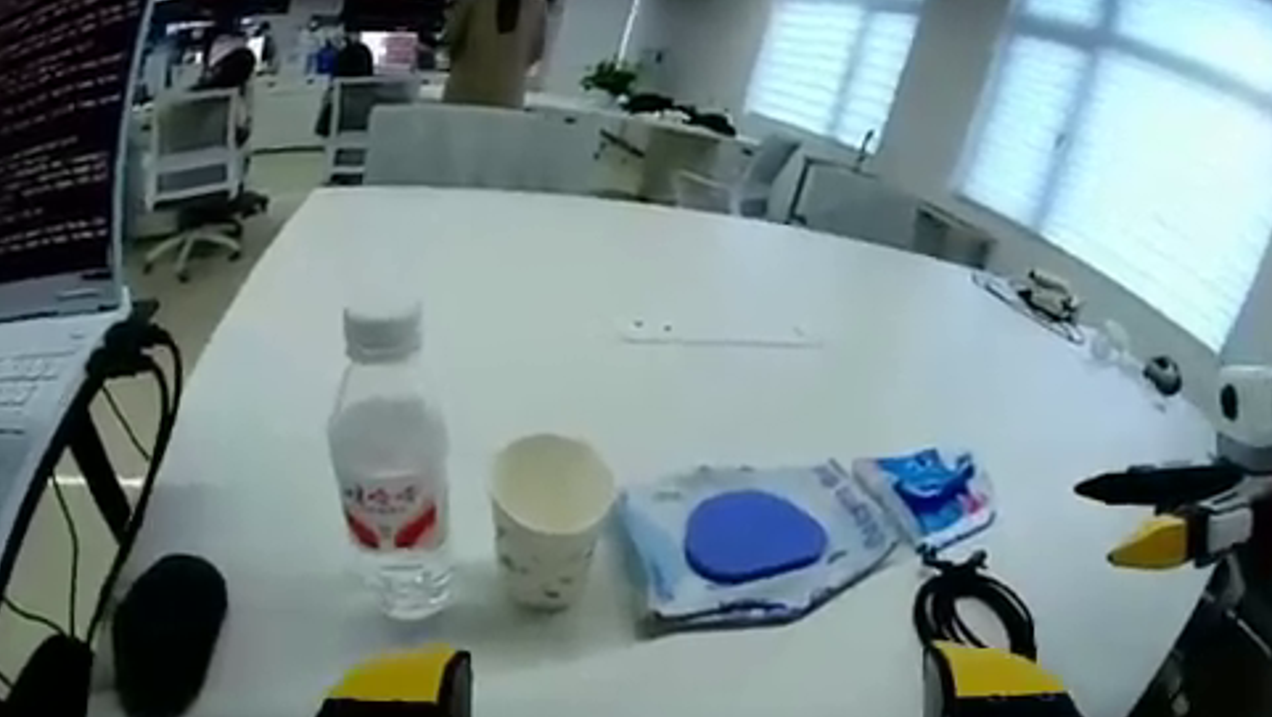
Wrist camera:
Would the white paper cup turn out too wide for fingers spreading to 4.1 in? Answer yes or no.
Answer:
no
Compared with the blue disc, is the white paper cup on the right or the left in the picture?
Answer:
left
